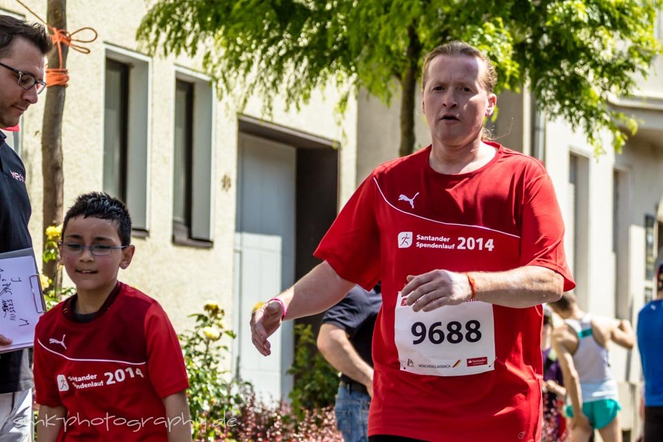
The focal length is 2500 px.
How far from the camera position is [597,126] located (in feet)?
74.9

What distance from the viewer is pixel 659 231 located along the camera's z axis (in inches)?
1879

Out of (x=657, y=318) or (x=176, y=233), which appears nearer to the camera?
(x=657, y=318)

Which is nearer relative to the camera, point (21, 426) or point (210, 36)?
point (21, 426)

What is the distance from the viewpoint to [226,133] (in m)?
26.9

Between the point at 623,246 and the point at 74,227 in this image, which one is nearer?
the point at 74,227

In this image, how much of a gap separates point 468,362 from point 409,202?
625mm

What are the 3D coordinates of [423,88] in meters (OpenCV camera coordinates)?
(0.31, -0.45, 8.48)

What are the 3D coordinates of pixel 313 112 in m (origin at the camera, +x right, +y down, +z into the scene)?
(-0.21, -1.32, 30.42)

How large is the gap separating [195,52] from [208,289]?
17.7 ft

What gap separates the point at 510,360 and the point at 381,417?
1.75 ft

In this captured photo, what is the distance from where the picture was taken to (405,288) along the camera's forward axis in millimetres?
6941

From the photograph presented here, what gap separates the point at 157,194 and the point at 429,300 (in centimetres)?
1794

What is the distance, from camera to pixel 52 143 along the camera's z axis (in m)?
15.5

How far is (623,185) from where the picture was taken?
44.0 meters

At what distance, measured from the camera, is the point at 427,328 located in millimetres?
7984

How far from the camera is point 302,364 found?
22047 millimetres

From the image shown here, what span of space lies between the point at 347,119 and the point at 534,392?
23.7 meters

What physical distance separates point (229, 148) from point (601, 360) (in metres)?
7.48

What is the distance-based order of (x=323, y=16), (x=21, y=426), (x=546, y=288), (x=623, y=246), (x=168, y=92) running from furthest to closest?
(x=623, y=246)
(x=168, y=92)
(x=323, y=16)
(x=21, y=426)
(x=546, y=288)

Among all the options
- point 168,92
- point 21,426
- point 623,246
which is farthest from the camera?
point 623,246

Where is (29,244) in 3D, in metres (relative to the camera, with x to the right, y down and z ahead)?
(-1.08, 0.08, 8.91)

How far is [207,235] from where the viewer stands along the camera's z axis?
26.5 meters
